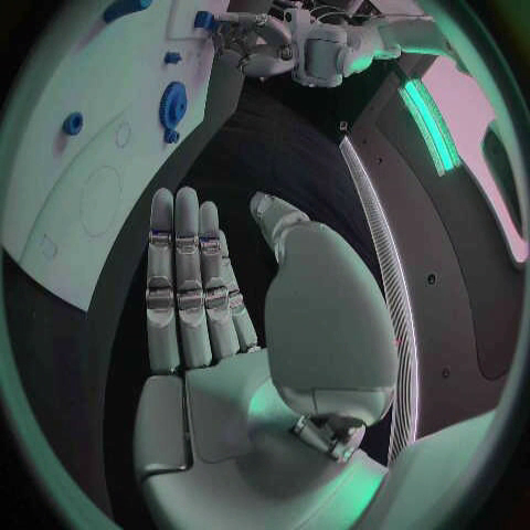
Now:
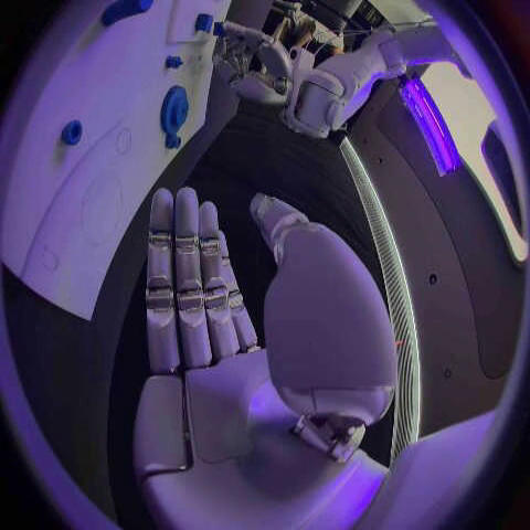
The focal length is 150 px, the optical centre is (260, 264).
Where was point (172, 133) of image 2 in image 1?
[171, 127]
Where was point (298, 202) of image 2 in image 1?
[298, 201]
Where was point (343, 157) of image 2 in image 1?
[343, 157]
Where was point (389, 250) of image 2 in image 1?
[388, 250]
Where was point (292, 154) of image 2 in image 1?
[291, 153]
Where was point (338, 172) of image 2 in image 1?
[338, 172]
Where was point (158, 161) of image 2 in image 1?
[157, 155]
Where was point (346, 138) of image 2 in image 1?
[346, 138]
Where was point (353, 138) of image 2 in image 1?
[353, 138]
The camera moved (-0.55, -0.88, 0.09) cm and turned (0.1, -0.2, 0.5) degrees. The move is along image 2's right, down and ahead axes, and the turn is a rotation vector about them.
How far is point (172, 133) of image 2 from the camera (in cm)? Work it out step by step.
Same point in image 1: (171, 127)
Lens distortion: too large to triangulate
Depth by eye ≈ 17.1 cm
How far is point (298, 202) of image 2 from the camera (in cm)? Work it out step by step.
Same point in image 1: (298, 201)
Lens distortion: too large to triangulate
Depth by eye ≈ 106.3 cm
